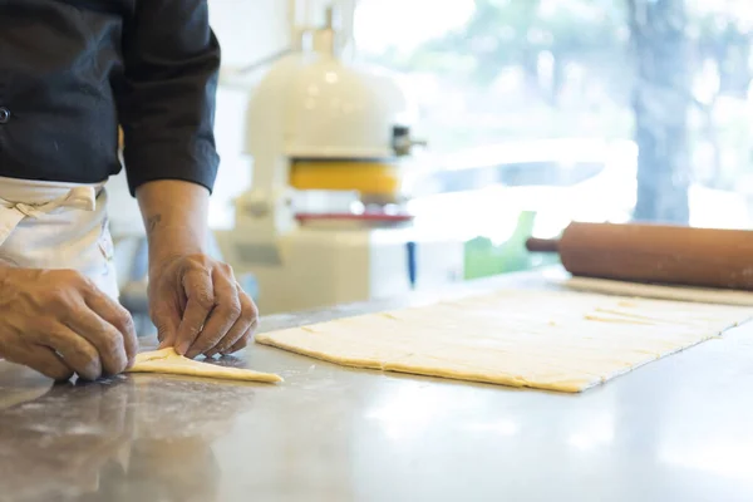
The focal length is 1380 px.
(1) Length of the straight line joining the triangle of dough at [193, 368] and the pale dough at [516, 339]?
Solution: 0.40 metres.
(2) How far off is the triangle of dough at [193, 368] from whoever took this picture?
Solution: 1.37 metres.
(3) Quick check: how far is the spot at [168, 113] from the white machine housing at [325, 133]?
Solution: 0.92 metres.
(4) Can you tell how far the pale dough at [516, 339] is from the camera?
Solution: 1.58 metres.
